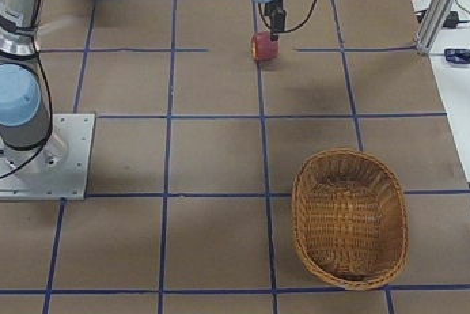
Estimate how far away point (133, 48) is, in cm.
142.7
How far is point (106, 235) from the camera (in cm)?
112.9
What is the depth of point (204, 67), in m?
1.391
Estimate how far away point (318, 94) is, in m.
1.327
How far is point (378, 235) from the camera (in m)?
1.104
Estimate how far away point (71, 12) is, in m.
1.496
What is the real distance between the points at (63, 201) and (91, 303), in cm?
27.0
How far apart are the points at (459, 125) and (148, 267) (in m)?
0.938
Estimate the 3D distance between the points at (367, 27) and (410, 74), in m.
0.208
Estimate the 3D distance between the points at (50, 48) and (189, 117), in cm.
47.6
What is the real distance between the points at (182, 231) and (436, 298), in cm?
56.0
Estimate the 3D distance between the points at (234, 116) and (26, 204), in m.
0.559
